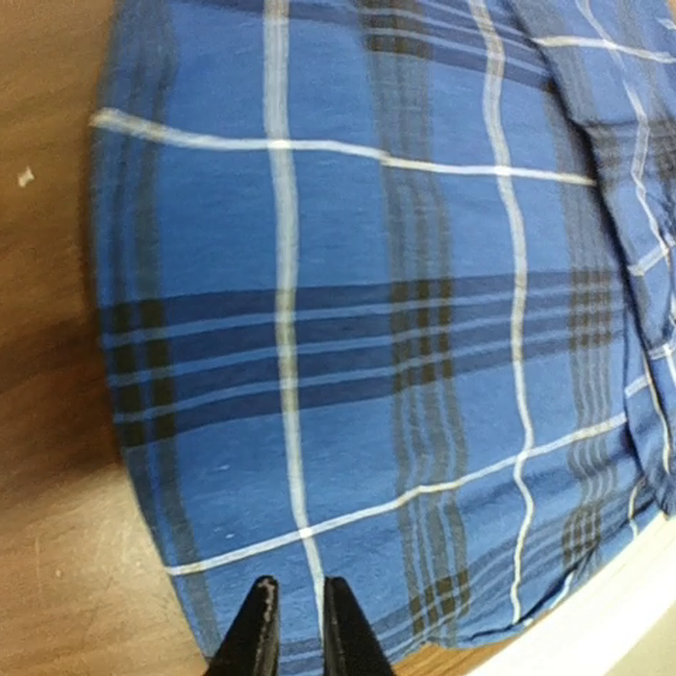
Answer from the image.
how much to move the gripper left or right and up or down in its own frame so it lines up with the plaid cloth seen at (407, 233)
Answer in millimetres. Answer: The gripper should go 37 millimetres to the right and 59 millimetres up.
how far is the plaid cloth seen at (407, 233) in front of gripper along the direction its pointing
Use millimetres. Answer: I'd say 100 millimetres.
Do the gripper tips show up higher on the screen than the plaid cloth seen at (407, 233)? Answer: No.
